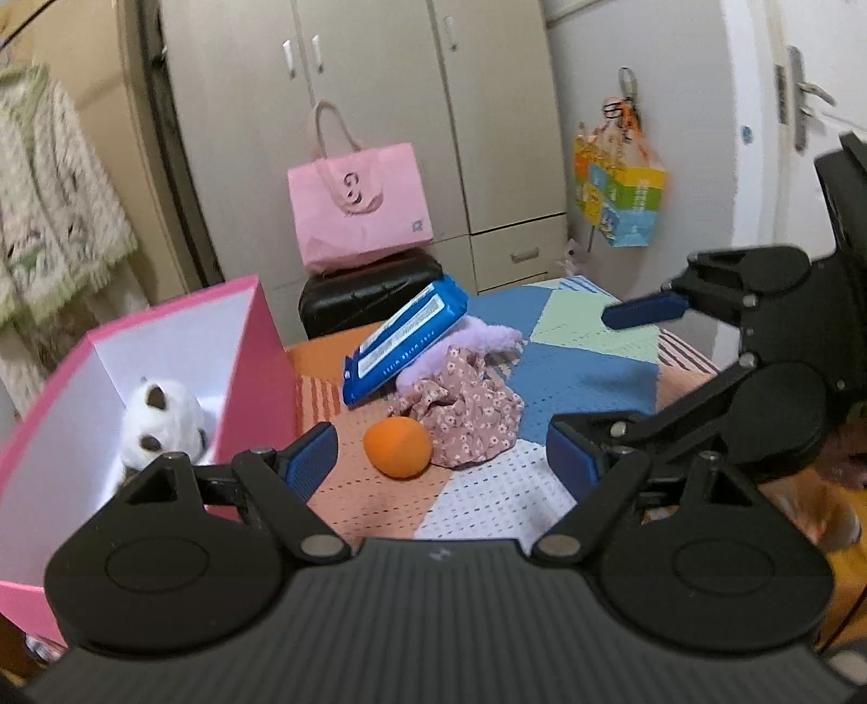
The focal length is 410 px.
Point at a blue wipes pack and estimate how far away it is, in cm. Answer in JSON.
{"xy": [422, 321], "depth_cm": 31.9}
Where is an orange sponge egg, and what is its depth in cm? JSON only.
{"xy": [399, 445], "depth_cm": 24.6}
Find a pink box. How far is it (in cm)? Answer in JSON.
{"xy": [215, 340], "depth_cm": 33.8}
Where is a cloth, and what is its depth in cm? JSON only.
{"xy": [471, 414], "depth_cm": 26.5}
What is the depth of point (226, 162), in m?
0.86
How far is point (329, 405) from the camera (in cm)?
34.0
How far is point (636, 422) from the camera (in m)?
0.15
